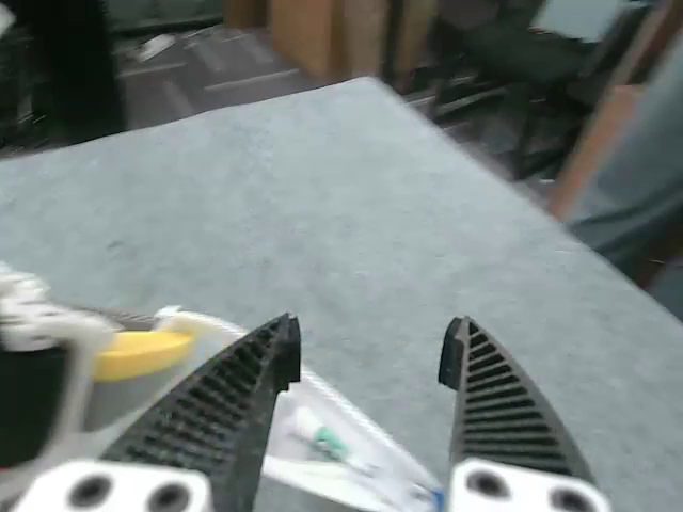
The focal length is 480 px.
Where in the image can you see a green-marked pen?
(320, 437)

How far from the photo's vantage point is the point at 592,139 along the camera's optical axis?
3.568 feet

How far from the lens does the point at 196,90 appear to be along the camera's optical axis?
5.745 ft

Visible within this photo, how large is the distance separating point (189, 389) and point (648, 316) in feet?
1.53

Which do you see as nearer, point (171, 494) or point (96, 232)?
point (171, 494)

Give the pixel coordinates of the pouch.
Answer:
(353,459)

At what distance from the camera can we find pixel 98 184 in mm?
524

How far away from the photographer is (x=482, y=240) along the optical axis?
19.55 inches

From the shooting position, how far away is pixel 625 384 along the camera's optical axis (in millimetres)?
394

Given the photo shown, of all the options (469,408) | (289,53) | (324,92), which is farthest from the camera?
(289,53)

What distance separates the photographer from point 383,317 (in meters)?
0.43

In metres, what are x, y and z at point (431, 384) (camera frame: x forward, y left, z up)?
(0.387, -0.076, -0.107)

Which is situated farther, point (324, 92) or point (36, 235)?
point (324, 92)

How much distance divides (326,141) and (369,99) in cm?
11.4

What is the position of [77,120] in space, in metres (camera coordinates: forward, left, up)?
(1.194, 0.634, 0.320)

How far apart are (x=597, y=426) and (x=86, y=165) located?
553 millimetres

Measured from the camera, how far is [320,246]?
480 mm

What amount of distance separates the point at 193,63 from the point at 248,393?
2.01 m

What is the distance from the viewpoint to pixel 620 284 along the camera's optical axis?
46.5 cm
